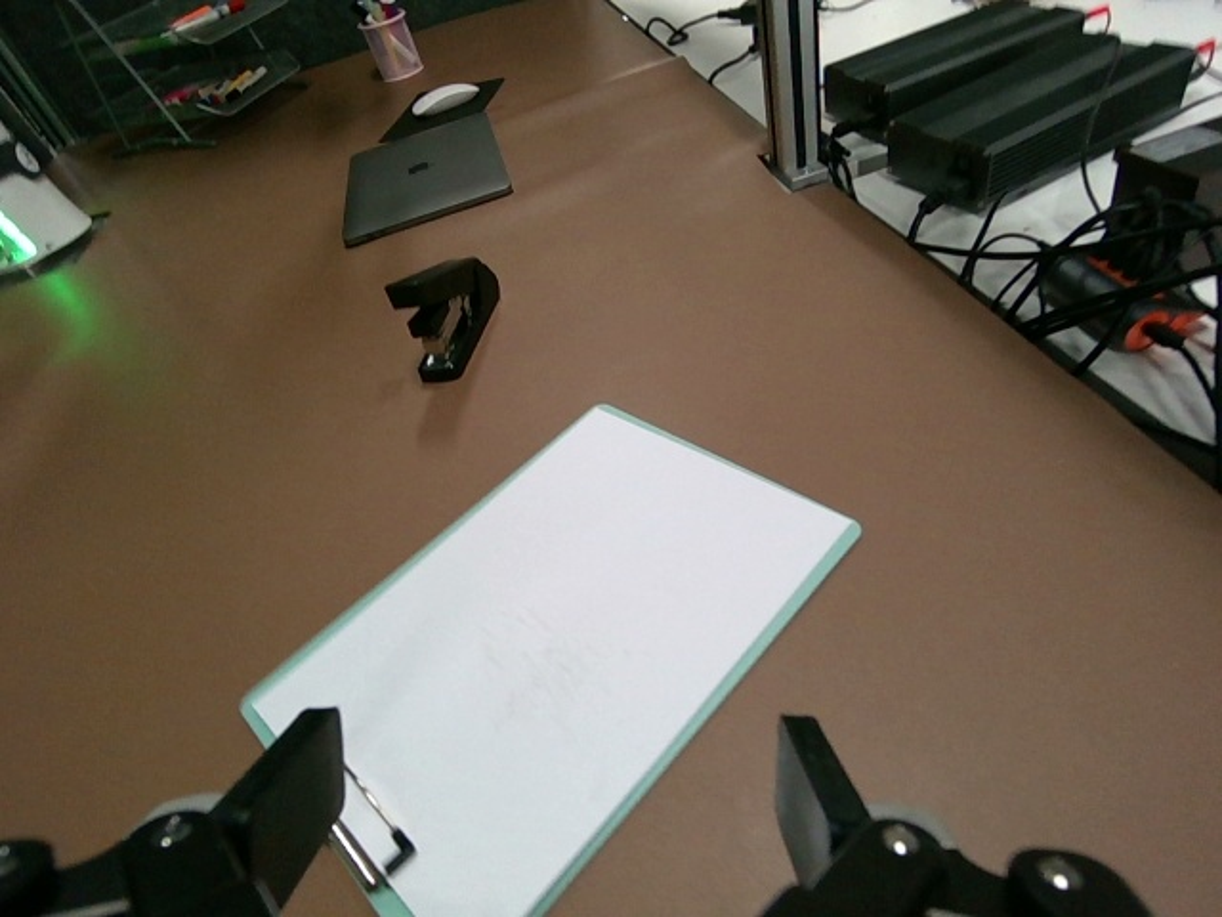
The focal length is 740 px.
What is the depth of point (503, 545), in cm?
47.3
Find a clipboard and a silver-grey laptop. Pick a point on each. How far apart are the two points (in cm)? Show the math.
Clipboard: pixel (524, 677), depth ≈ 39.8 cm
Silver-grey laptop: pixel (443, 170), depth ≈ 96.7 cm
Offset across the image ≈ 52.8 cm
Depth offset = 96.7 − 39.8 = 56.9 cm
Distance = √(offset across the image² + depth offset²) = √(52.8² + 56.9²) = 77.6 cm
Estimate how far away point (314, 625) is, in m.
0.461
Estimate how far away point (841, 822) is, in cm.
11.4
